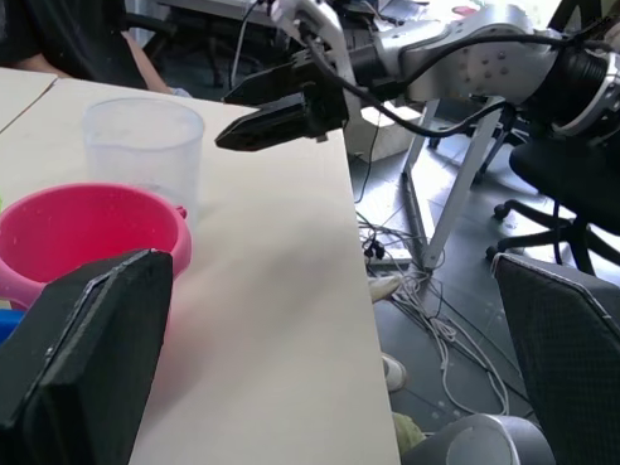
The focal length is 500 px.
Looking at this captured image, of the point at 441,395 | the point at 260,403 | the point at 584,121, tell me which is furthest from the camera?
the point at 441,395

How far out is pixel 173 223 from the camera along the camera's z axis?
0.285 metres

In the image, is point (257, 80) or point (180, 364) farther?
point (257, 80)

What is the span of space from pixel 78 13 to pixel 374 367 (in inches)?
36.99

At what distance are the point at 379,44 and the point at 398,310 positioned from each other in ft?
3.263

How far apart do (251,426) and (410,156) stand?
5.657 feet

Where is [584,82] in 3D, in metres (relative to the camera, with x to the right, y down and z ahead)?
(0.200, -0.110, 0.355)

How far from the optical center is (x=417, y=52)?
34.9cm

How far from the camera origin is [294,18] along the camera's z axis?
323 millimetres

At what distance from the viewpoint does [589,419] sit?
67 mm

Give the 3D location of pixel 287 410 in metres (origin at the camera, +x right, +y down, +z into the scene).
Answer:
(-0.013, 0.104, 0.288)

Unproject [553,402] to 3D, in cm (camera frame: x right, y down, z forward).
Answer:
(3.8, 2.7, 7.6)

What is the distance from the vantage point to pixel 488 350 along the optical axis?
119.6 cm

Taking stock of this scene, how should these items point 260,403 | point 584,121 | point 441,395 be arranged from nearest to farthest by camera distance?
point 260,403 → point 584,121 → point 441,395

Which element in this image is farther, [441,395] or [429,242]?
[429,242]

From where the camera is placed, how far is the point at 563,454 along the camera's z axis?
0.240 feet

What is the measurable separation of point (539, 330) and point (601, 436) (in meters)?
0.020

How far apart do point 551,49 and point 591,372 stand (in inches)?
13.46

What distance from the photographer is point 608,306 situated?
0.068 meters

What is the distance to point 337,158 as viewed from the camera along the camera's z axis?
0.555m

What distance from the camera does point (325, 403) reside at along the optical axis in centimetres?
29.5

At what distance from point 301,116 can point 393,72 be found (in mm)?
75

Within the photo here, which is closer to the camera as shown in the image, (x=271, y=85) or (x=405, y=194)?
(x=271, y=85)
